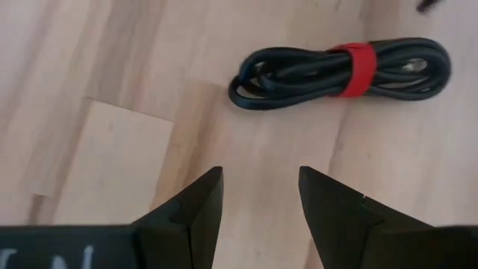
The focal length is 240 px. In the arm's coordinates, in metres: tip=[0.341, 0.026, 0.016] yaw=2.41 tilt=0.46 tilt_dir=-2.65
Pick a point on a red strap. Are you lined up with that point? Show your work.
Red strap: pixel (361, 51)
Going straight down, the gripper lands at: (253, 175)
Error right in the image ~ 0.048 m
Error up in the image ~ 0.060 m
Image right, in the arm's axes = (cos(yaw), sin(yaw)) = (cos(2.41), sin(2.41)) = (-0.744, 0.668)
Image up, in the arm's axes = (-sin(yaw), cos(yaw)) = (-0.668, -0.744)
Move = error right * image right + error up * image up = 0.048 * (-0.744, 0.668) + 0.060 * (-0.668, -0.744) = (-0.076, -0.013) m
Target = tip + move = (0.341, 0.026) + (-0.076, -0.013) = (0.265, 0.013) m
Distance to move = sqrt((-0.076)**2 + (-0.013)**2) = 0.077 m
Lined up (within 0.02 m)? 0.077 >= 0.02, so no
